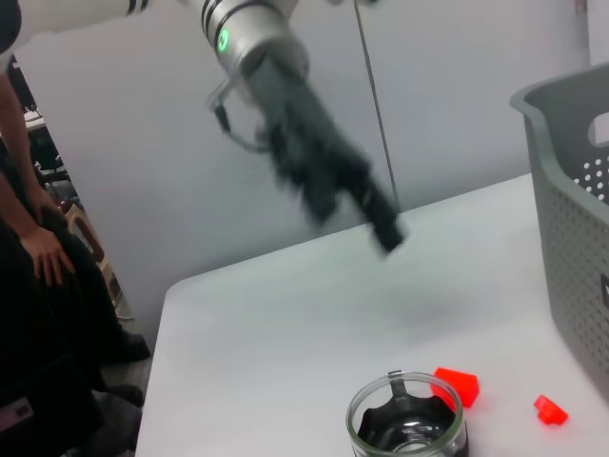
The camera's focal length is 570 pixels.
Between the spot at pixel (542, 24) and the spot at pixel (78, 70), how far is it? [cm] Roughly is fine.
About 56 cm.
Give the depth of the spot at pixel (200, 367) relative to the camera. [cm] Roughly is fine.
About 56 cm.
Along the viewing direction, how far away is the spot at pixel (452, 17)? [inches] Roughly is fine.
About 28 in.
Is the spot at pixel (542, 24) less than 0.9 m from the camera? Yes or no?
Yes.
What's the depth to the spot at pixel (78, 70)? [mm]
About 681 mm.
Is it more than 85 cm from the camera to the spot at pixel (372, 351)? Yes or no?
No.
